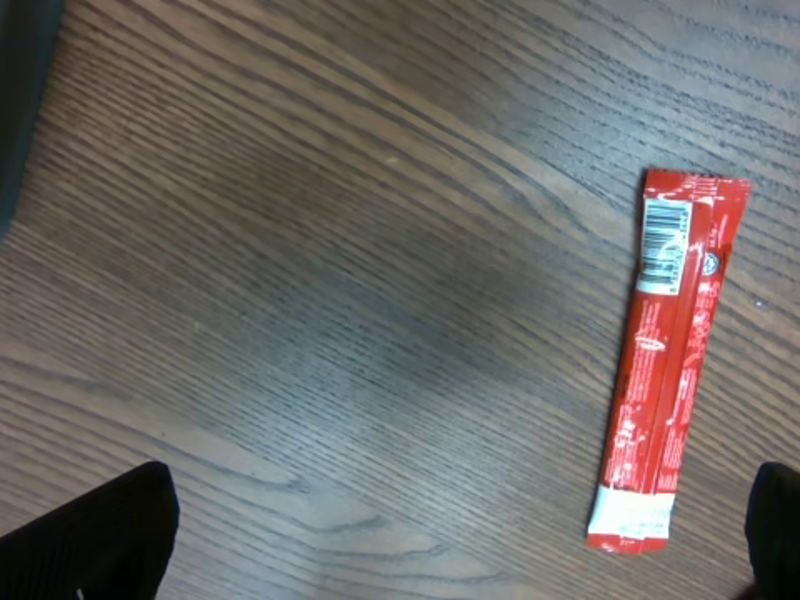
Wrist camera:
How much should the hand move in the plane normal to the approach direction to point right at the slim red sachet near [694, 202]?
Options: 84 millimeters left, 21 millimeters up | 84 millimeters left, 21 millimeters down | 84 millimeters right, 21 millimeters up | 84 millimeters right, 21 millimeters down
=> 84 millimeters right, 21 millimeters up
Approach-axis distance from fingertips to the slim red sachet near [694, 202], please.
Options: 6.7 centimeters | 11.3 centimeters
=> 11.3 centimeters
